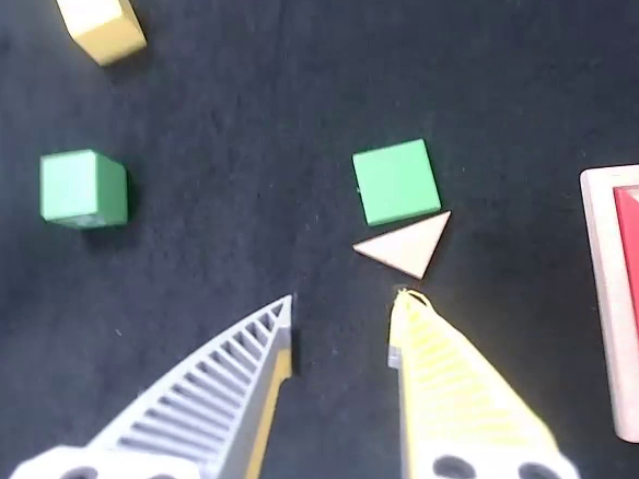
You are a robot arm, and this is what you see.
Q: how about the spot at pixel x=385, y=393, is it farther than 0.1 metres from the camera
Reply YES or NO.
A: YES
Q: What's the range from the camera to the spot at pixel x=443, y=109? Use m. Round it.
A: The camera sees the spot at pixel x=443, y=109 at a depth of 0.24 metres.
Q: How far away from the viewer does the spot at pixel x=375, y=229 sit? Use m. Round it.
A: Relative to the camera, the spot at pixel x=375, y=229 sits at a depth of 0.24 metres.
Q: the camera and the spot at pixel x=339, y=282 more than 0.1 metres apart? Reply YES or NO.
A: YES
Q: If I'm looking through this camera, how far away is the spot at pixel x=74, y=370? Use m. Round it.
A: Along the camera's viewing axis, the spot at pixel x=74, y=370 is 0.25 metres out.
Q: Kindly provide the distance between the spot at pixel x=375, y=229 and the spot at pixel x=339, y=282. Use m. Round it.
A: A string stretched from the spot at pixel x=375, y=229 to the spot at pixel x=339, y=282 would measure 0.03 metres.
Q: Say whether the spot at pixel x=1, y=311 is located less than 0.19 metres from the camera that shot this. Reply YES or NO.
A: NO
